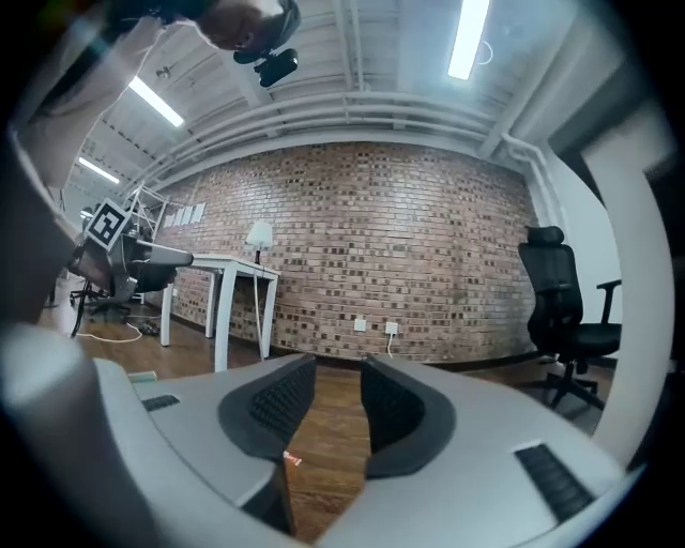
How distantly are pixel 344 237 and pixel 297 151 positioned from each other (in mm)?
1288

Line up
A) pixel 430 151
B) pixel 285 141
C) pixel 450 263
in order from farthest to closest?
pixel 285 141 > pixel 430 151 > pixel 450 263

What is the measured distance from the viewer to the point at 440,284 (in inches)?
47.61

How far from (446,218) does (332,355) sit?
1575 millimetres

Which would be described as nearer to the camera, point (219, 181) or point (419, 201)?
point (419, 201)

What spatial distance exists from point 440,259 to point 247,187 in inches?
85.35

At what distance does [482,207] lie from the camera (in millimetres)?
1264

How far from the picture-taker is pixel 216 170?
5.773 feet

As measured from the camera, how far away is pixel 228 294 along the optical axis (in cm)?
79.0

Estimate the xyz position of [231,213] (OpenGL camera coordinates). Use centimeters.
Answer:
(-125.6, 67.5, -156.3)

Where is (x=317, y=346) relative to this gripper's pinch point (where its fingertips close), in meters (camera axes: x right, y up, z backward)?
(-0.193, -0.551, -1.131)

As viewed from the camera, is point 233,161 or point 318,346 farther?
point 233,161

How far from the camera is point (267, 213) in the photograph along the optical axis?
150.1 cm

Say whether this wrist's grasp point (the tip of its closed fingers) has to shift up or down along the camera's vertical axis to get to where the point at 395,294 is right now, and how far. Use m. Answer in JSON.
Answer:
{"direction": "down", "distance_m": 0.126}

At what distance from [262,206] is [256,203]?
9.9 centimetres

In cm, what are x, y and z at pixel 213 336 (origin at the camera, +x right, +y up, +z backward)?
(-131.8, -66.0, -132.6)

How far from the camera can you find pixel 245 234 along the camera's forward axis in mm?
1488

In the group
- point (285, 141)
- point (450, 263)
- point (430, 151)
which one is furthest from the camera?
point (285, 141)

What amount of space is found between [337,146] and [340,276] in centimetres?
150.3

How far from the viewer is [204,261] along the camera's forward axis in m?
0.816

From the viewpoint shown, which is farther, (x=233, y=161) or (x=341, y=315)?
(x=233, y=161)

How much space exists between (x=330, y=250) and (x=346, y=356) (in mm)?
888

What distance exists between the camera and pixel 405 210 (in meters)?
1.347

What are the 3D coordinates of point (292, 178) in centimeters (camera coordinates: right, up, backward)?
(-52.7, 101.6, -154.2)

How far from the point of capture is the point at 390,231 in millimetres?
1331

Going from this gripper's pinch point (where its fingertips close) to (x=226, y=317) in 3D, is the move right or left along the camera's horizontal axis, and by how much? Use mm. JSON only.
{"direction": "left", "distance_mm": 639}

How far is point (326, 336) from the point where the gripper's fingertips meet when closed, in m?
1.234
